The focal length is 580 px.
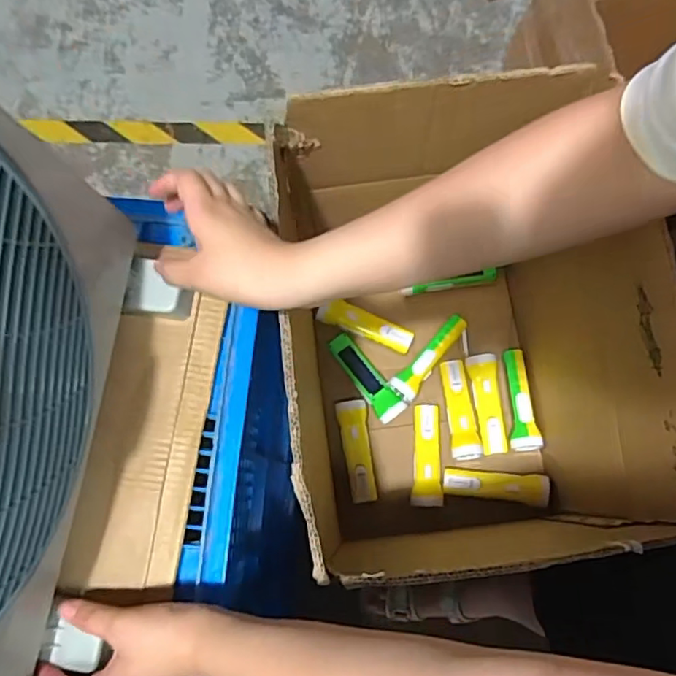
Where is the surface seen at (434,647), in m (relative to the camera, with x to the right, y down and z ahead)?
(0.055, 0.174, 0.310)

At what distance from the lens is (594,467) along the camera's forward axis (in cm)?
73.8

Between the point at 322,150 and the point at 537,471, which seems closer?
the point at 322,150

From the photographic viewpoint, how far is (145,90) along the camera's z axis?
118.8 cm

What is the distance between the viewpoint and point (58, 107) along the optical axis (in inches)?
46.19

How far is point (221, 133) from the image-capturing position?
1.147 metres

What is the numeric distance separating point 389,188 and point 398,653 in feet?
1.959

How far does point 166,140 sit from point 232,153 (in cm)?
12.9

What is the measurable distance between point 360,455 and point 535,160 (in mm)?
656

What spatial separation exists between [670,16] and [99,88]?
3.293 ft

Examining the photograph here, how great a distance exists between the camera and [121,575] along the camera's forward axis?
471 mm

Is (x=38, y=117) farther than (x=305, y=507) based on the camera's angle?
Yes

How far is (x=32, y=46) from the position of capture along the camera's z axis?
3.892 ft

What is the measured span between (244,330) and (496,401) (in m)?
0.546

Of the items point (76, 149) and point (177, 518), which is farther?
point (76, 149)

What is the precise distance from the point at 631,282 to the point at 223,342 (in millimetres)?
415

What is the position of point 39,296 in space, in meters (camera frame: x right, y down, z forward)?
(-0.179, -0.024, 0.363)

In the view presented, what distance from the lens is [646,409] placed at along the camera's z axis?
0.575 meters

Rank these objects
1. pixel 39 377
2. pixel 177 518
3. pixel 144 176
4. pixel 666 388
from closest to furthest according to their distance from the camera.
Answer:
pixel 39 377, pixel 177 518, pixel 666 388, pixel 144 176

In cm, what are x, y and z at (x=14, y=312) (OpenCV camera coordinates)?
(-18.2, -1.3, 34.0)

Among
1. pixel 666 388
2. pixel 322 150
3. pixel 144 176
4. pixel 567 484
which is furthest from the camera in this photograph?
pixel 144 176

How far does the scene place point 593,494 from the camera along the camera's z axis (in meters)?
0.741

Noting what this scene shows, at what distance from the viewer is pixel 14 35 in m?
1.267
